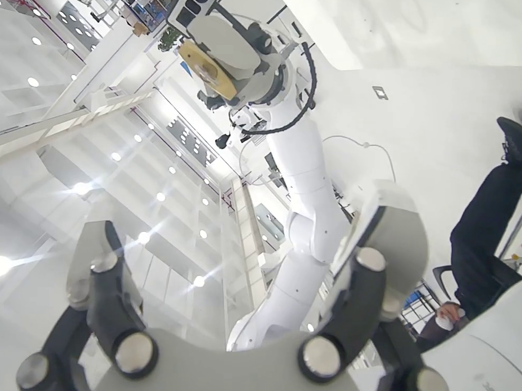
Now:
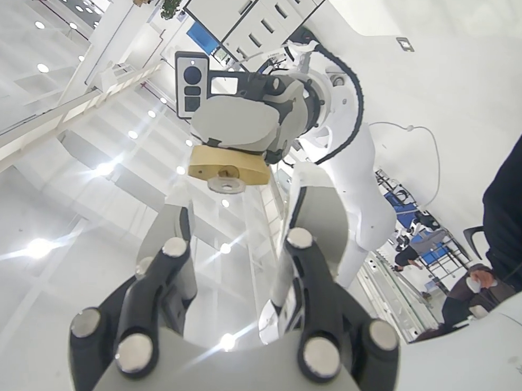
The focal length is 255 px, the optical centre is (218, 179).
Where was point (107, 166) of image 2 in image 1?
[85, 186]
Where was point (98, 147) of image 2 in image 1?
[78, 165]
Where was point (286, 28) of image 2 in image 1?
hidden
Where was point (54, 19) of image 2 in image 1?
[52, 37]
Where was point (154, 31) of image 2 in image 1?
[149, 61]
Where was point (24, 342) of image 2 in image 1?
out of view
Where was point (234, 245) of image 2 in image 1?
[208, 278]
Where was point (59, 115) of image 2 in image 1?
[42, 130]
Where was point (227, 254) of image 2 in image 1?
[201, 287]
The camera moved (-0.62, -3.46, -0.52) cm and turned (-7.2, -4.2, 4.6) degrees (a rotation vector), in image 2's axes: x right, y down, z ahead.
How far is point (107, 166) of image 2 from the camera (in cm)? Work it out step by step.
Same point in image 1: (85, 186)
Lens distortion: small
Corrected for the turn = (85, 186) rotated by (7.2, 4.2, -4.6) degrees = (107, 164)
Parallax in y = 164 - 166 = -2 px, too small to triangulate
Depth by eye: about 443.8 cm
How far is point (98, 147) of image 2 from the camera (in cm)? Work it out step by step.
Same point in image 1: (78, 165)
Lens distortion: small
Corrected for the turn = (78, 165) rotated by (7.2, 4.2, -4.6) degrees = (98, 144)
Parallax in y = 144 - 147 = -3 px, too small to triangulate
Depth by eye: about 449.1 cm
